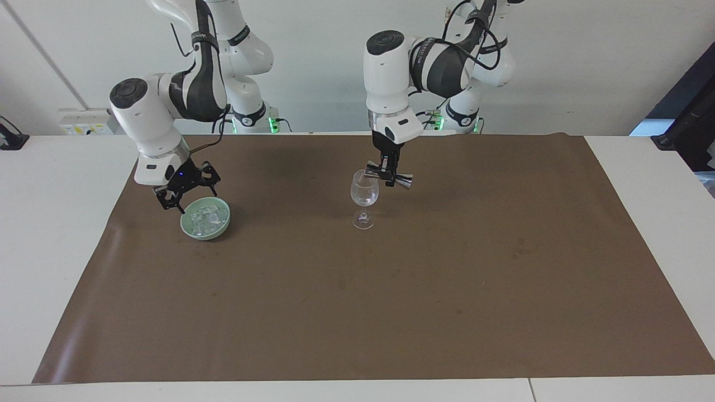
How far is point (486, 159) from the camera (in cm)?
118.0
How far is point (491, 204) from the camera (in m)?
1.075
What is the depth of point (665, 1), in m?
1.521
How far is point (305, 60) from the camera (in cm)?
167.8
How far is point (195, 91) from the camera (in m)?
0.687
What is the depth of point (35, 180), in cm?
109.5
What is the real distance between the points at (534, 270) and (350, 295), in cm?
51.2
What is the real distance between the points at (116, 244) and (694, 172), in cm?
187.1
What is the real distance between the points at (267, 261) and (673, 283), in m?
1.120
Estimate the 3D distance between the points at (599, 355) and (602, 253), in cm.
30.0
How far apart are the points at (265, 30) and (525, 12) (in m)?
1.169
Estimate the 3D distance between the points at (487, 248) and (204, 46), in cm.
87.1
